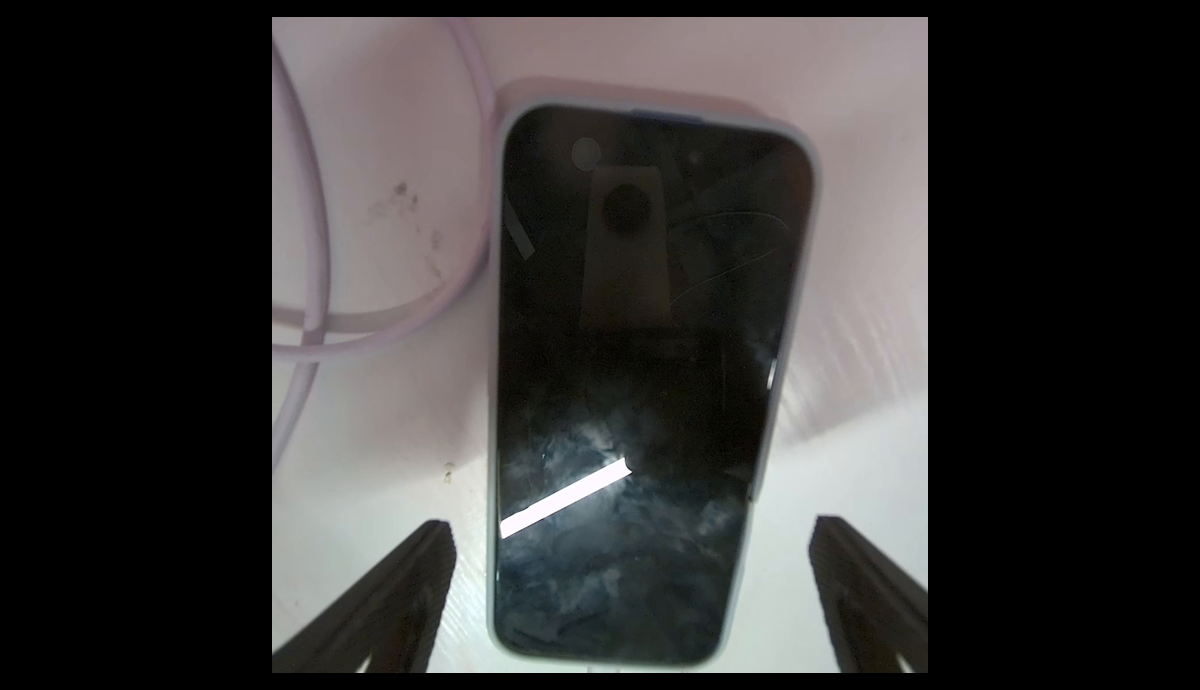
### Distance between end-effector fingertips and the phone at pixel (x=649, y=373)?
It measures 3.9 cm.

